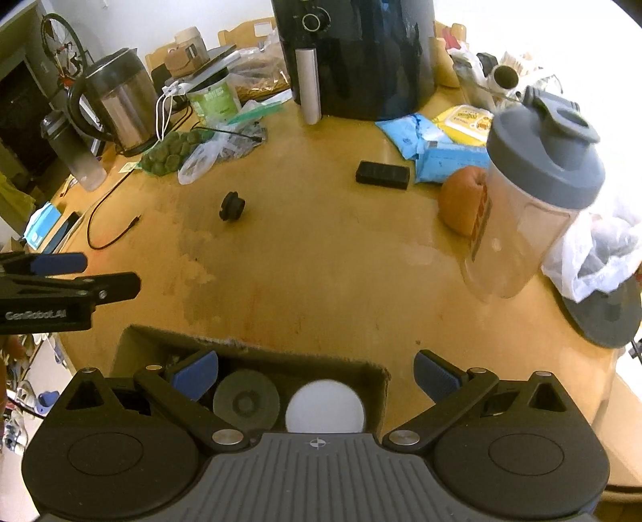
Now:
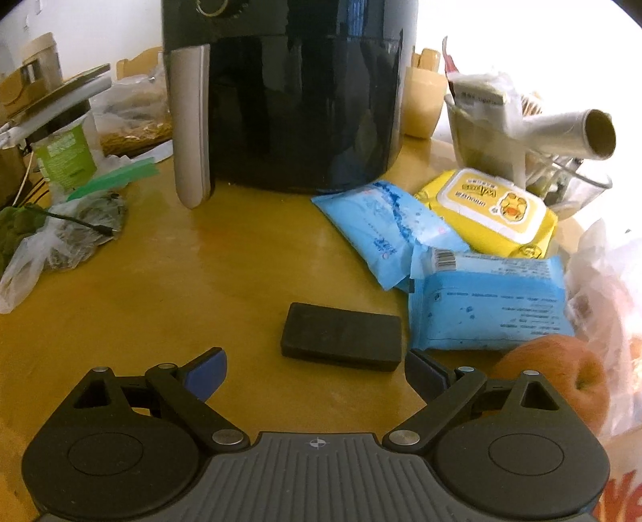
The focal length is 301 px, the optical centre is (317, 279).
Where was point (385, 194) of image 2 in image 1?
[413, 119]
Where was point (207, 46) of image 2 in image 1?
[315, 49]
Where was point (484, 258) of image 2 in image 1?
[455, 144]
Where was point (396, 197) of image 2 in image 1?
[419, 120]
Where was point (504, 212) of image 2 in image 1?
[478, 126]
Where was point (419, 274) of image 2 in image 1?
[422, 151]
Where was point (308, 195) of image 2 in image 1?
[372, 121]
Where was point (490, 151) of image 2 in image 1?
[477, 94]
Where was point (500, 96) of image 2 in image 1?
[470, 63]
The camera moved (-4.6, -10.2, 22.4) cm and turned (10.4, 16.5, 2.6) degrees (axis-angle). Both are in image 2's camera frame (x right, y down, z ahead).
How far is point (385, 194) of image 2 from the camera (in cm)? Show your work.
Same point in image 1: (413, 119)
Lens distortion: too large to triangulate
Depth ≈ 25.4 cm
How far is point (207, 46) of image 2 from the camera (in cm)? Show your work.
Same point in image 1: (315, 49)
Lens distortion: too large to triangulate
Depth ≈ 14.7 cm
